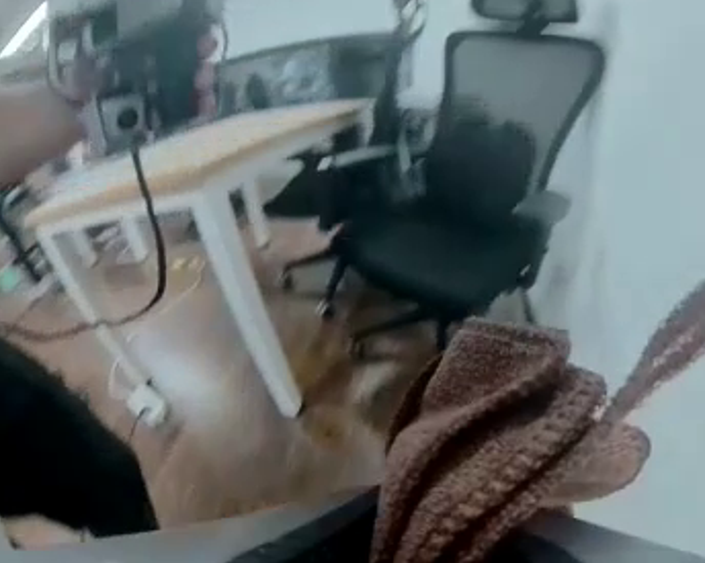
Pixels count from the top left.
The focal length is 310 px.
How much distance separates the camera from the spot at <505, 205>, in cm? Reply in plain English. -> I'd say 77.7 cm.
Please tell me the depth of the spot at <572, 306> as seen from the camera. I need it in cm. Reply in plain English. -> I'd estimate 65.0 cm.
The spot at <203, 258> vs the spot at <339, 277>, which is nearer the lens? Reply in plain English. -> That's the spot at <339, 277>.
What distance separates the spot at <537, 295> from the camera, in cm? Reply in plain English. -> Depth: 90.2 cm.
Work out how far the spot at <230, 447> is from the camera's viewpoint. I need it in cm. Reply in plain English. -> Approximately 80.3 cm.
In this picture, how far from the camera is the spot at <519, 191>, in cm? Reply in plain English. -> It's roughly 74.1 cm from the lens.
